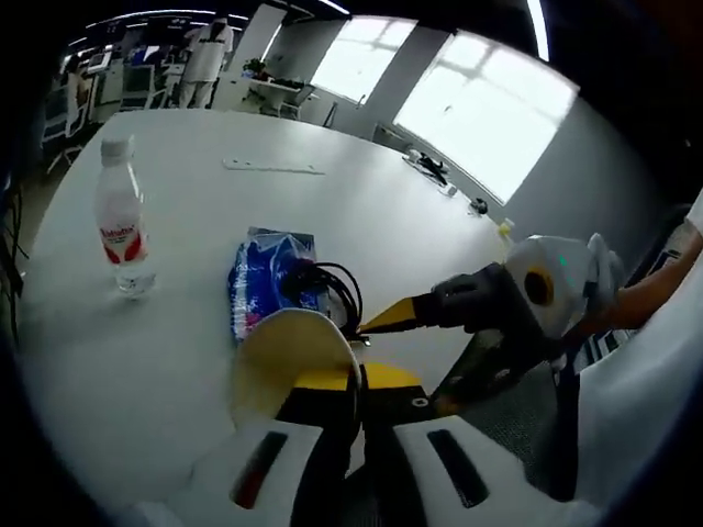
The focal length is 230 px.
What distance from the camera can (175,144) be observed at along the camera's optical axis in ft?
1.303

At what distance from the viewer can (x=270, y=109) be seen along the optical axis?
8.901ft

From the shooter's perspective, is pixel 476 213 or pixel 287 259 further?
pixel 476 213

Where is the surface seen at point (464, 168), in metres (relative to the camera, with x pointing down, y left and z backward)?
(-1.044, -1.185, -2.253)

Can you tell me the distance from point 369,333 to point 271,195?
360mm

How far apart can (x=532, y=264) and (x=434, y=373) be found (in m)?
0.248

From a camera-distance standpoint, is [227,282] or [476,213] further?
[476,213]

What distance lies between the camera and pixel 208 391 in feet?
0.525

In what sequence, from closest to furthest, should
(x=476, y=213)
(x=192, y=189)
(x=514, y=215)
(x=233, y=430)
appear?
(x=233, y=430) < (x=192, y=189) < (x=476, y=213) < (x=514, y=215)

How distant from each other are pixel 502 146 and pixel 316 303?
2581 mm

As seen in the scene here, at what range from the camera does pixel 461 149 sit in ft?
7.268

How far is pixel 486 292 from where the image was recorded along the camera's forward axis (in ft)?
0.559

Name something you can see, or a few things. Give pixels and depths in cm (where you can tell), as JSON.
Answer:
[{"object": "blue plastic packet", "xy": [264, 280], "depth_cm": 25.3}, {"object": "coiled black cable", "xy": [324, 288]}, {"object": "white round table", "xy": [363, 220], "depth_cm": 53.4}]

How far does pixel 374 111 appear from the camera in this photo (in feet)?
9.226

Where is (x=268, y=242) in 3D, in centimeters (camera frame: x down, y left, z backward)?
(-2.5, 11.5, -28.2)

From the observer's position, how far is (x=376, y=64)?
8.464 ft

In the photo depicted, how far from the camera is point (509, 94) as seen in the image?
1.608 metres

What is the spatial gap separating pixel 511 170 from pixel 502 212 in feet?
1.532
